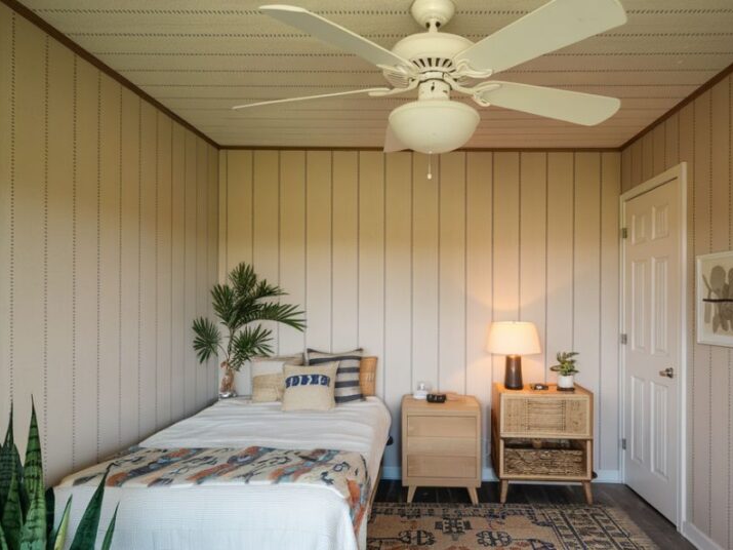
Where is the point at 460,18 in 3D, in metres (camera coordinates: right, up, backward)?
(0.38, 1.03, -1.76)

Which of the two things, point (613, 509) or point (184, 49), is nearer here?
point (184, 49)

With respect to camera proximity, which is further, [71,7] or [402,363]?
[402,363]

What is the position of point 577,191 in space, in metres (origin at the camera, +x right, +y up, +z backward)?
(1.66, 0.66, -3.32)

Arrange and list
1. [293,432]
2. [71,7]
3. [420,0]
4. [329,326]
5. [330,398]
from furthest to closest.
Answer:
1. [329,326]
2. [330,398]
3. [293,432]
4. [71,7]
5. [420,0]

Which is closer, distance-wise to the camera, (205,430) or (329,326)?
(205,430)

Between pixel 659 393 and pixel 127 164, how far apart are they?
11.3 ft

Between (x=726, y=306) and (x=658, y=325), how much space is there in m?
0.69

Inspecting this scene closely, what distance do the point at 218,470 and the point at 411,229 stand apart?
7.13 feet

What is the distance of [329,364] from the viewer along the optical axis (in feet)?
10.4

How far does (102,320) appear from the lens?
2464mm

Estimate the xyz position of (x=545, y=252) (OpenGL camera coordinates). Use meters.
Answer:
(1.41, 0.17, -3.35)

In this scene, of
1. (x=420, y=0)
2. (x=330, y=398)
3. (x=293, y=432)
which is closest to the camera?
(x=420, y=0)

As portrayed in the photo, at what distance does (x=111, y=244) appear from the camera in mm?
2530

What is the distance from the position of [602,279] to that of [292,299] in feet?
7.93

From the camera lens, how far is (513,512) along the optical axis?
9.07ft

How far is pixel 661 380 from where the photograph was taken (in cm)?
262

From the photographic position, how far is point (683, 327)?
239 cm

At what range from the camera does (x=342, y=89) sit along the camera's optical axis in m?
2.48

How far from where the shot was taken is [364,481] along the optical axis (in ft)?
6.70

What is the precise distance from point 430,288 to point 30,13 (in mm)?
2625

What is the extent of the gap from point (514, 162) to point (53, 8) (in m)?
2.80

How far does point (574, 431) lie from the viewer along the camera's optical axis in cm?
286
